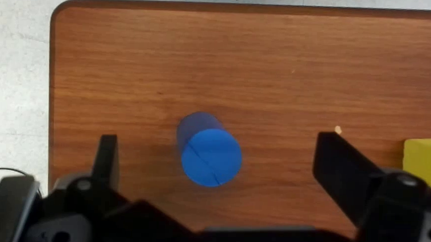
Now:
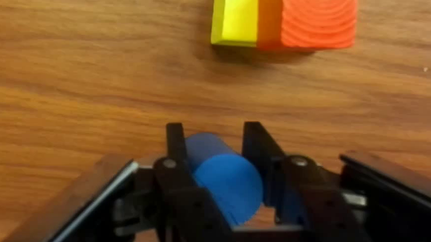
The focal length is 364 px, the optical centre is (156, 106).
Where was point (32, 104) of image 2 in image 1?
hidden
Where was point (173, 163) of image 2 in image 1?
on the gripper
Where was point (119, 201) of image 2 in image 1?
on the gripper
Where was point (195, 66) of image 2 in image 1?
hidden
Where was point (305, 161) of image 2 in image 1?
on the gripper
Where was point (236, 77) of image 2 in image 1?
hidden
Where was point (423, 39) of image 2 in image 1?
out of view
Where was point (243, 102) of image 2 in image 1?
hidden
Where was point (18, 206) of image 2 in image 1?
out of view
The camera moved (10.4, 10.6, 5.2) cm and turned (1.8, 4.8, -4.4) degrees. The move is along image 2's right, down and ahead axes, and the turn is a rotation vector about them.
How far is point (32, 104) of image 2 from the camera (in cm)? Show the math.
In image 1: hidden, so can't triangulate
Depth ≈ 20.7 cm
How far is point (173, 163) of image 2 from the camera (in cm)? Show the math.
In image 1: it moves with the camera, so can't triangulate
Depth ≈ 12.3 cm
